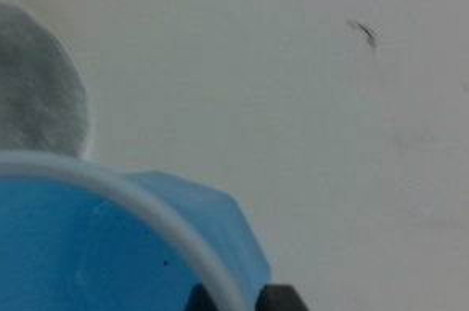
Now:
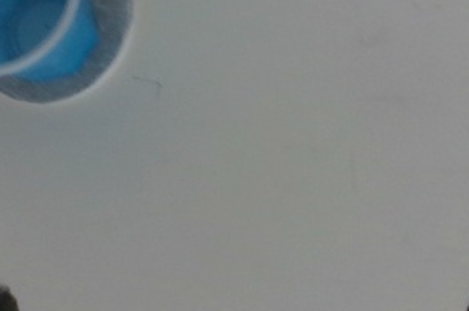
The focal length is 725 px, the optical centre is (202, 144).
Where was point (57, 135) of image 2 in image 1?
hidden
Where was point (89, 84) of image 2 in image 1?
hidden
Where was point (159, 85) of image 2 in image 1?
hidden
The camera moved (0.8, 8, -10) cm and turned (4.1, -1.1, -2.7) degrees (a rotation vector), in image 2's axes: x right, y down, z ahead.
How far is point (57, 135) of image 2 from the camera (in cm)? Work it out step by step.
In image 1: hidden, so can't triangulate
Depth ≈ 36.8 cm
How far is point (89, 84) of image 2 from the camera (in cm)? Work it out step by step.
In image 1: hidden, so can't triangulate
Depth ≈ 36.2 cm
